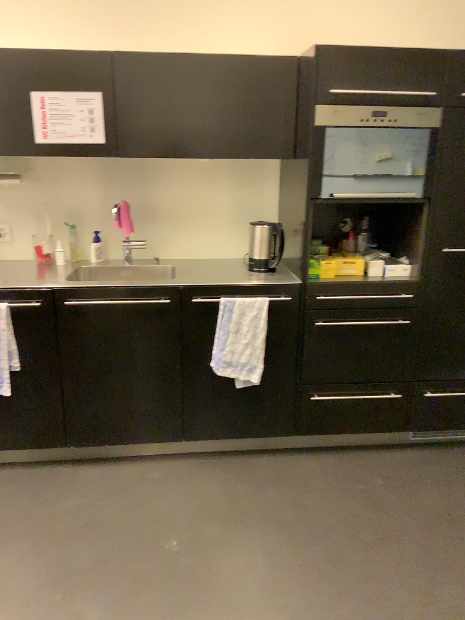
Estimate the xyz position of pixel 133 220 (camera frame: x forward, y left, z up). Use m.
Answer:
(2.79, 0.53, 0.45)

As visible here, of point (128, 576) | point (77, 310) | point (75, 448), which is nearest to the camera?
point (128, 576)

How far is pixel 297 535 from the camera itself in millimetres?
2031

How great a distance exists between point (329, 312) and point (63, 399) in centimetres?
131

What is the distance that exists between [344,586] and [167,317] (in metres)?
1.27

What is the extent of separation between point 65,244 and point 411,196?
70.0 inches

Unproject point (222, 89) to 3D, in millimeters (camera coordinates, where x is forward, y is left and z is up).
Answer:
(2322, 39, 965)

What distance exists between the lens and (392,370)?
254cm

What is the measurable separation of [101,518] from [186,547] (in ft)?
1.31

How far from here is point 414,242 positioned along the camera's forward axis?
2.40 meters

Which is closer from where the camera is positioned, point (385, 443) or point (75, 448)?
point (75, 448)

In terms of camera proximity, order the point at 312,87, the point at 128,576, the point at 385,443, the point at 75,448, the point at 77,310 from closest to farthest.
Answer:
1. the point at 128,576
2. the point at 312,87
3. the point at 77,310
4. the point at 75,448
5. the point at 385,443

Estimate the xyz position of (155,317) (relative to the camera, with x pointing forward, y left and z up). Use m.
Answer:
(2.32, 0.35, -0.06)

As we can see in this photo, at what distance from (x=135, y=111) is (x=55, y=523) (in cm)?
179

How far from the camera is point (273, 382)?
2482 mm

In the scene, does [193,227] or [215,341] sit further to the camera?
[193,227]

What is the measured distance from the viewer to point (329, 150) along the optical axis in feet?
7.26

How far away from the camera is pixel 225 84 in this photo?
7.60 feet

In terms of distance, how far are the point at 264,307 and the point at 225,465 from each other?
803 mm

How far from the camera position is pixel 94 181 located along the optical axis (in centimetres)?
272

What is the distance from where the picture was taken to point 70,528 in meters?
2.06

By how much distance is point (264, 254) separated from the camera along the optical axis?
250cm
